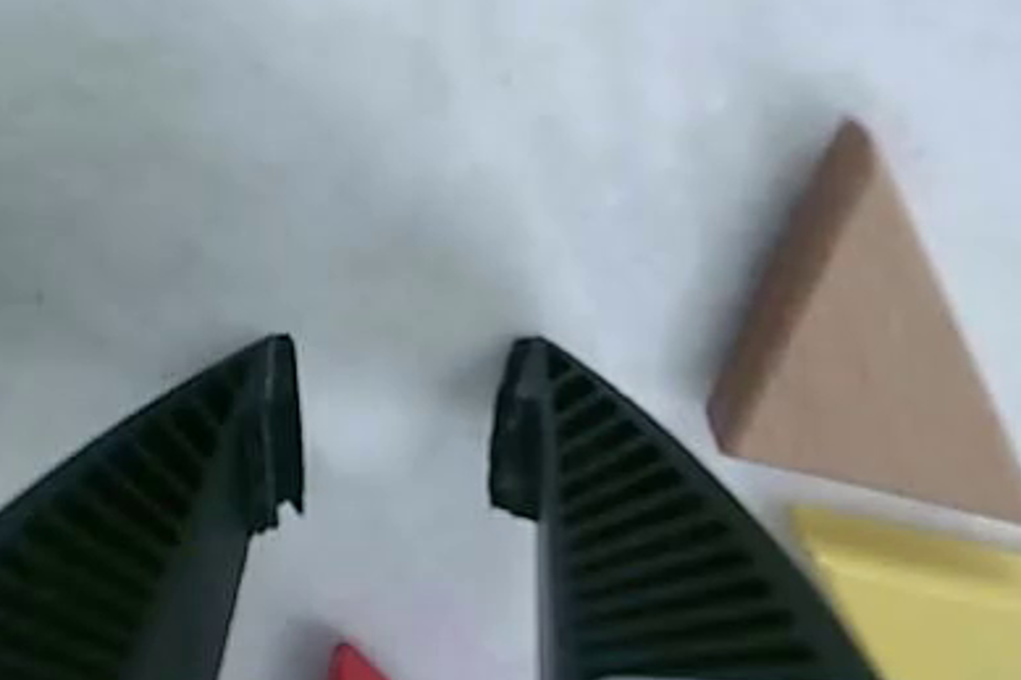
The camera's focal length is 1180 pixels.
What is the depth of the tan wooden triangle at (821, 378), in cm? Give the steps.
Actual size ≈ 2.4 cm
Edges: (712, 427), (955, 319)
Size in pixels = √((955 - 712)² + (427 - 319)²) = 266 px
Distance = focal length · actual size / size in pixels = 1180 · 2.4 / 266 = 10.6 cm
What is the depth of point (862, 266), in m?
0.10
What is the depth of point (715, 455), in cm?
12.3
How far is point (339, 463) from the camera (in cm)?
12.8
